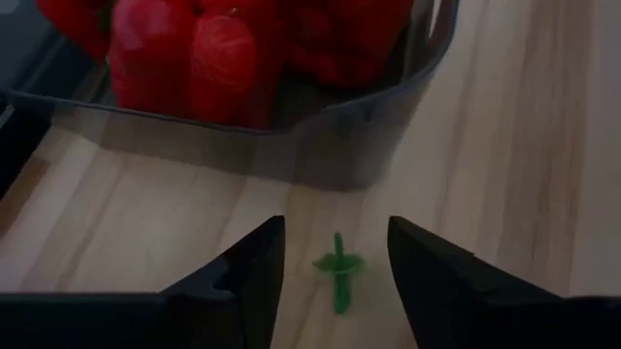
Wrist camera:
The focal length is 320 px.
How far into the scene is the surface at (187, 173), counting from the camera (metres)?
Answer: 0.149 m
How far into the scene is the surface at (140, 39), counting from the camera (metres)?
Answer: 0.096 m
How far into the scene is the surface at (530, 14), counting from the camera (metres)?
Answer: 0.153 m
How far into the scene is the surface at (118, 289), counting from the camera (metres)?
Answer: 0.135 m
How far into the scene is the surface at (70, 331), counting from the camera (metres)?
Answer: 0.036 m
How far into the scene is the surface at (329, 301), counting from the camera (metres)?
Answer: 0.121 m
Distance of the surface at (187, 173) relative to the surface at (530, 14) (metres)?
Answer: 0.184 m
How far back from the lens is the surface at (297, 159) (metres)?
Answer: 0.142 m
